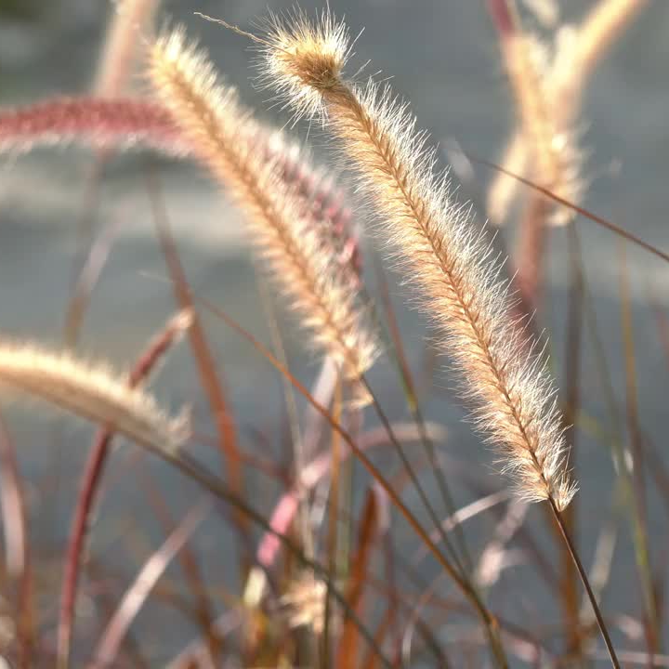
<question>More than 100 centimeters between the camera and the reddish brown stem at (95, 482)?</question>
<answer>no</answer>
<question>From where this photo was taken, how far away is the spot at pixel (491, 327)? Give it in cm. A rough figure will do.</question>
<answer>The estimated depth of the spot at pixel (491, 327) from the camera is 42 centimeters.</answer>
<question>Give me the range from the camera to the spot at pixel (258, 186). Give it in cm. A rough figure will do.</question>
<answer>The image puts the spot at pixel (258, 186) at a depth of 48 centimeters.</answer>
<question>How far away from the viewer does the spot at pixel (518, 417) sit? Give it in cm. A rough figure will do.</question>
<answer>From the viewpoint of this photo, the spot at pixel (518, 417) is 43 centimeters away.</answer>
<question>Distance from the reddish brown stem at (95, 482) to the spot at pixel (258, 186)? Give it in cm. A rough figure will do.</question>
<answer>The Euclidean distance from the spot at pixel (258, 186) to the reddish brown stem at (95, 482) measures 10 centimeters.</answer>
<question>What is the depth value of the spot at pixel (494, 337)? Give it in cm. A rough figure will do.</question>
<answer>The distance from the camera to the spot at pixel (494, 337) is 43 centimeters.</answer>
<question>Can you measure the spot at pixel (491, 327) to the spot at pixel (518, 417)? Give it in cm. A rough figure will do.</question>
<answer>A straight line from the spot at pixel (491, 327) to the spot at pixel (518, 417) would be 2 centimeters long.</answer>
